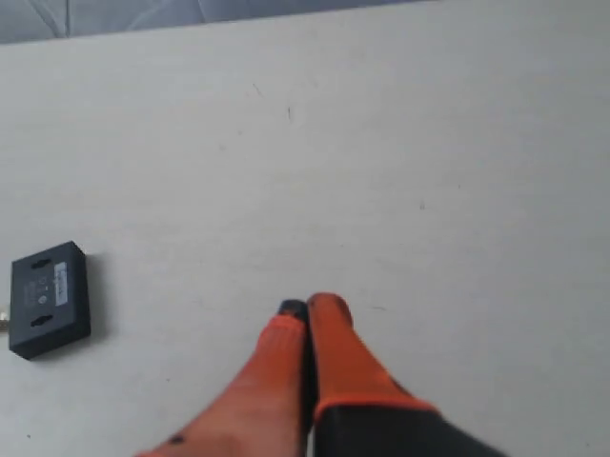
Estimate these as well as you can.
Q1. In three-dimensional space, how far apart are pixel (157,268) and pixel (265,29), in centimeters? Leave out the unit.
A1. 33.1

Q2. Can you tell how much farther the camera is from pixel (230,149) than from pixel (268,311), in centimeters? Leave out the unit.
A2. 10.5

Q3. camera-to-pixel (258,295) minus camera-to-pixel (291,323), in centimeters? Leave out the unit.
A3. 27.2

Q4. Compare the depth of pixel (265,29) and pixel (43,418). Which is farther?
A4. pixel (265,29)

